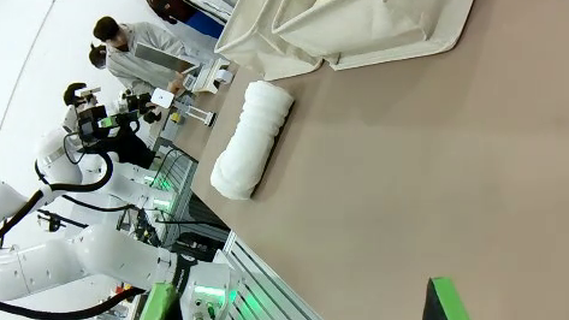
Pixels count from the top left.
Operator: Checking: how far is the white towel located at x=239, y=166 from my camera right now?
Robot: 73.1 centimeters
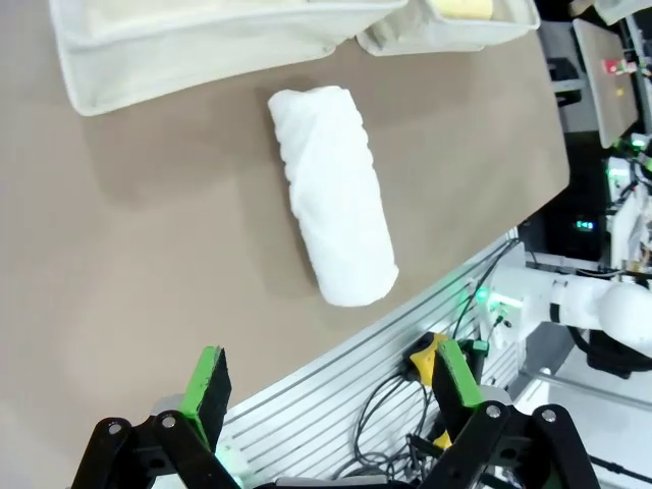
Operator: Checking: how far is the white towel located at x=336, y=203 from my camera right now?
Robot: 32.3 centimeters
